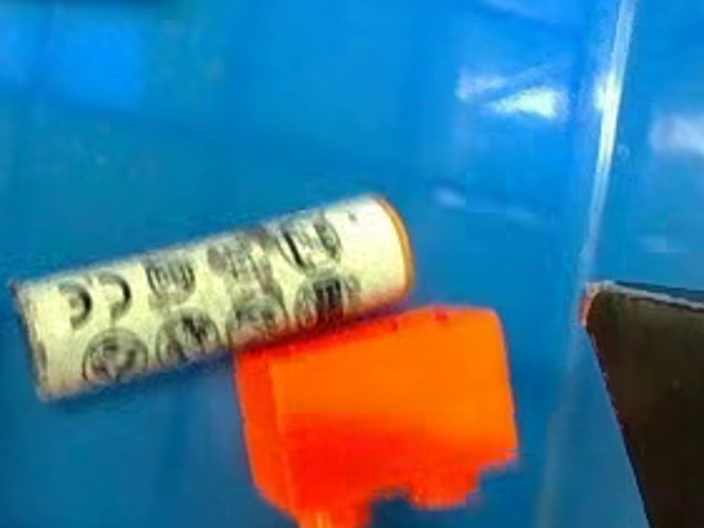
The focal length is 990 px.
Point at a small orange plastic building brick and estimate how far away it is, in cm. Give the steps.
Location: (389, 406)
Edge pixels: (248, 456), (511, 393)
Apparent size = sqrt((511 - 248)^2 + (456 - 393)^2) = 270 px
Physical size ≈ 3.2 cm
Distance = focal length * physical size / apparent size = 990 * 3.2 / 270 = 11.7 cm
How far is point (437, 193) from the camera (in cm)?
13.4
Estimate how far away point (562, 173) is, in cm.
13.9
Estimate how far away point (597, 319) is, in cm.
10.6
